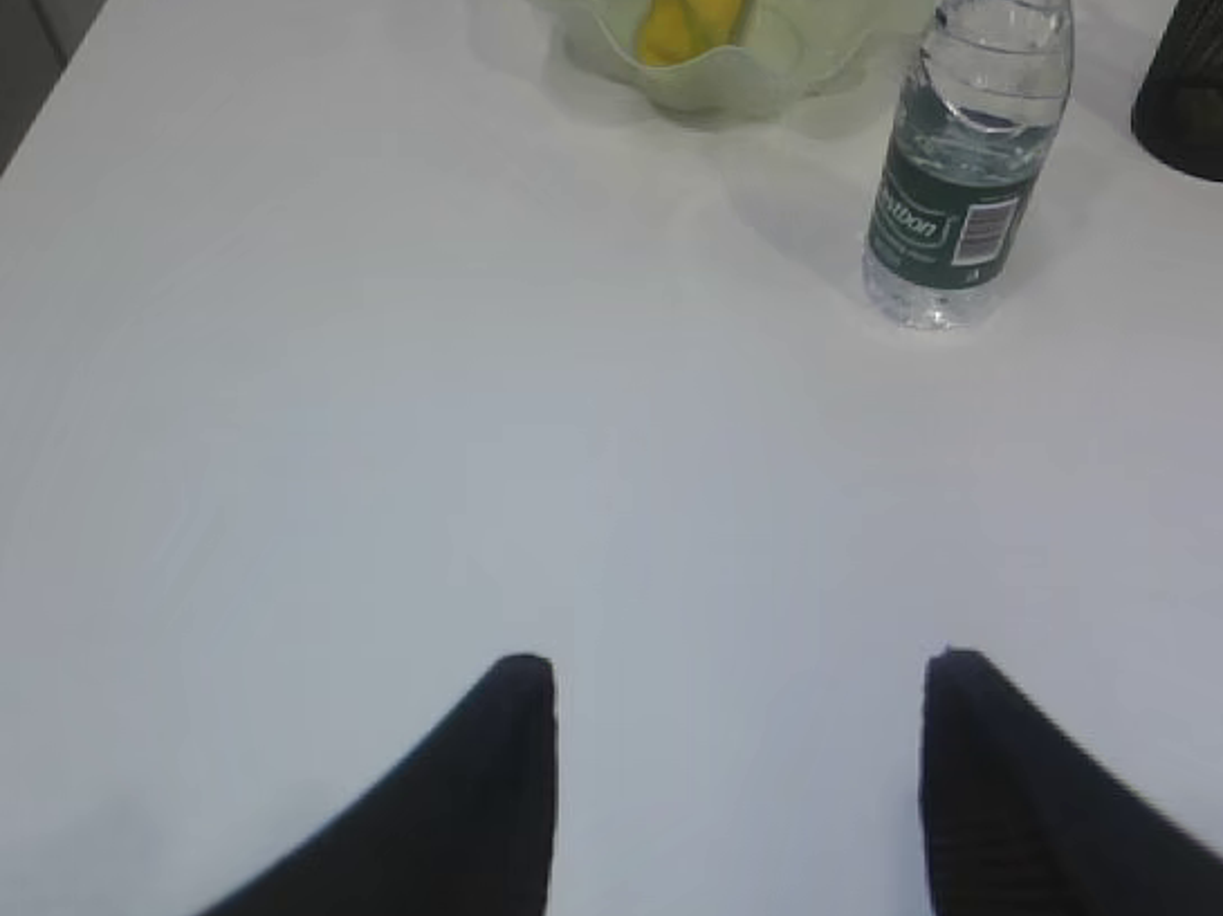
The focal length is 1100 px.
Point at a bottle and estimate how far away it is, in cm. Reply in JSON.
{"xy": [990, 75], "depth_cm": 38.4}
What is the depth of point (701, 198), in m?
0.519
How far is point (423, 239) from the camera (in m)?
0.488
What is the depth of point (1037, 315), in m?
0.485
